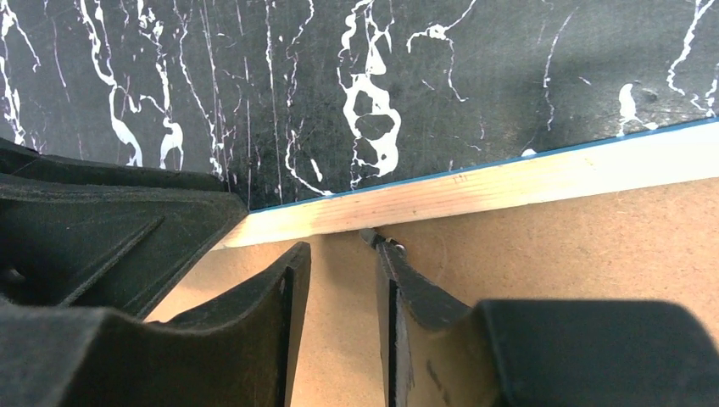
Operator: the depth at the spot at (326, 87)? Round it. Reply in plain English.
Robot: The spot at (326, 87) sits about 6in away.
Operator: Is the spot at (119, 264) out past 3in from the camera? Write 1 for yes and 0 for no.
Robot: 1
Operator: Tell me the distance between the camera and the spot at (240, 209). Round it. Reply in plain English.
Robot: It's 6in away.
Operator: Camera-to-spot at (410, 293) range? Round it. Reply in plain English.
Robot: 4in or so.
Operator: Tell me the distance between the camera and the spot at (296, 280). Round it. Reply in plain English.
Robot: Somewhere near 5in.
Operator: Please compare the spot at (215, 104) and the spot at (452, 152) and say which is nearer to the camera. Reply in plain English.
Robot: The spot at (452, 152) is nearer.
